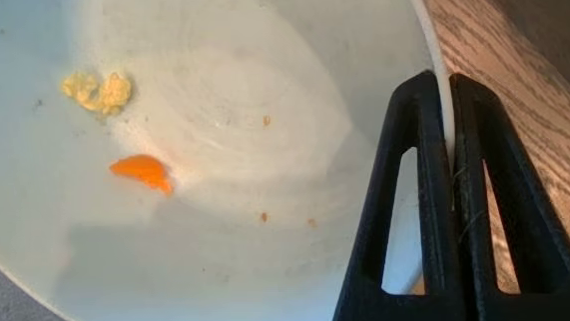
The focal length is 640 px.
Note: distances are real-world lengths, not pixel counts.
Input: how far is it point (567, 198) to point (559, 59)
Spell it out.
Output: Six inches
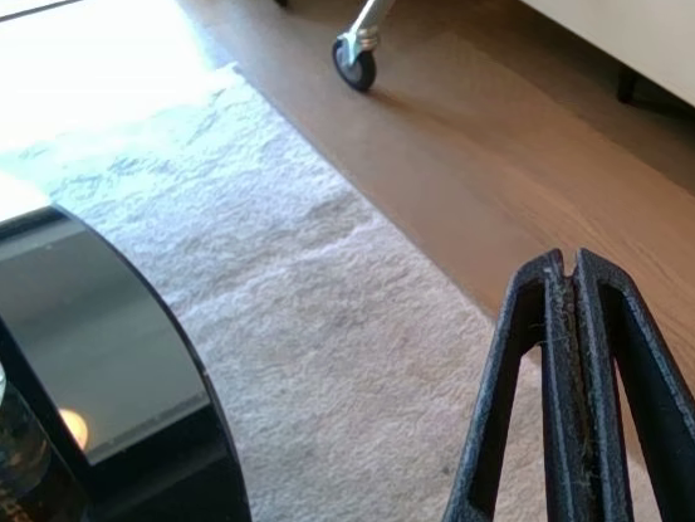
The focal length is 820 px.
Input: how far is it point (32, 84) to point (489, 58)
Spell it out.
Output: Thirty-two inches
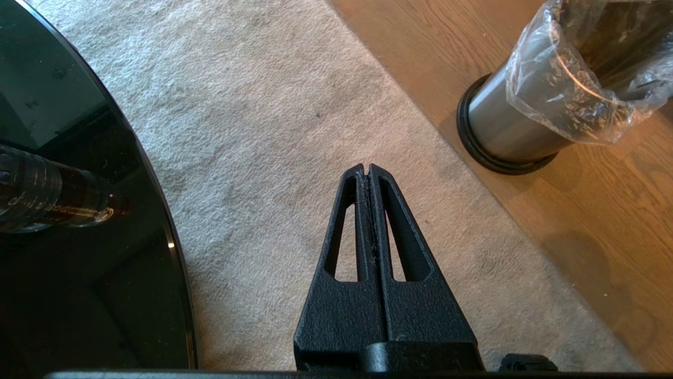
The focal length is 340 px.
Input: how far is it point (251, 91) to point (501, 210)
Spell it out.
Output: Twenty-three inches
